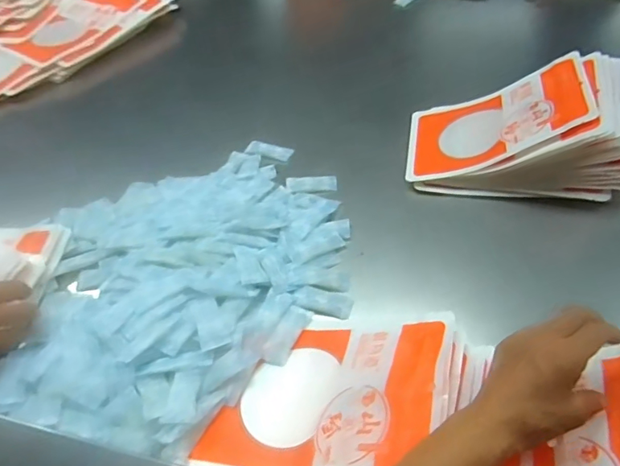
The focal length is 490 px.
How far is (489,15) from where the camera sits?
1.083 m

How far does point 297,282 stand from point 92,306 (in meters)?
0.220

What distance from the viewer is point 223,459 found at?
0.437 meters

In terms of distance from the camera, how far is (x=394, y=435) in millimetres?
375

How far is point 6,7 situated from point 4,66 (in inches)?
6.85

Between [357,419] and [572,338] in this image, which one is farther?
[357,419]

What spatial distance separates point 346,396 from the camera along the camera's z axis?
0.430 metres

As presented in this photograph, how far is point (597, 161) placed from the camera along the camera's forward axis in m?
0.522

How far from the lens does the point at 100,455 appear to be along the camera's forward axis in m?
0.401

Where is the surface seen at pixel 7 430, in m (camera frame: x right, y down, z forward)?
(-0.240, 0.162, 0.431)

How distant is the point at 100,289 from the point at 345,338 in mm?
297

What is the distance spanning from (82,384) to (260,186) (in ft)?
1.027

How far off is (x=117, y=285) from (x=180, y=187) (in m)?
0.159

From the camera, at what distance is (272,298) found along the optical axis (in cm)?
54.1

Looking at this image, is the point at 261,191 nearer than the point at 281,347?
No

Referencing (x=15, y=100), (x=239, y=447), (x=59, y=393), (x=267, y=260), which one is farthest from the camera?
(x=15, y=100)

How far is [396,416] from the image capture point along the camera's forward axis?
386mm

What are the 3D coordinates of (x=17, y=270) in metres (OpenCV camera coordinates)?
(-0.323, 0.046, 0.610)

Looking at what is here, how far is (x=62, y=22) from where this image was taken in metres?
1.068

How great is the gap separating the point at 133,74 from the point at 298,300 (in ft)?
2.237

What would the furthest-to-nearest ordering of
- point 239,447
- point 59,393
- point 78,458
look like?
point 59,393
point 239,447
point 78,458

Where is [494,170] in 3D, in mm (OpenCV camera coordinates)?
(232, -79, 587)

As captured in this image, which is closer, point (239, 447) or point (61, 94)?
point (239, 447)
